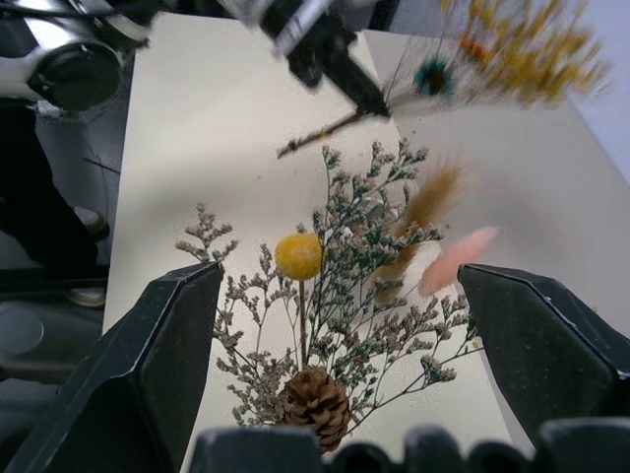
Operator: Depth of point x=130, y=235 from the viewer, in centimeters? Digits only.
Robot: 42.7
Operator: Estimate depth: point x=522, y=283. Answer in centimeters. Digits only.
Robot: 7.9
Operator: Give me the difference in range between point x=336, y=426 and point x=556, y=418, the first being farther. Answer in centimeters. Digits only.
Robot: 12.8
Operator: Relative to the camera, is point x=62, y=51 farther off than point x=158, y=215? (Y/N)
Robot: N
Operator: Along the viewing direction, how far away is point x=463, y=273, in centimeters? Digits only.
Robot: 10.9
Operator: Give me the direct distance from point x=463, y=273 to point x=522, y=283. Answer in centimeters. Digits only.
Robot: 3.0
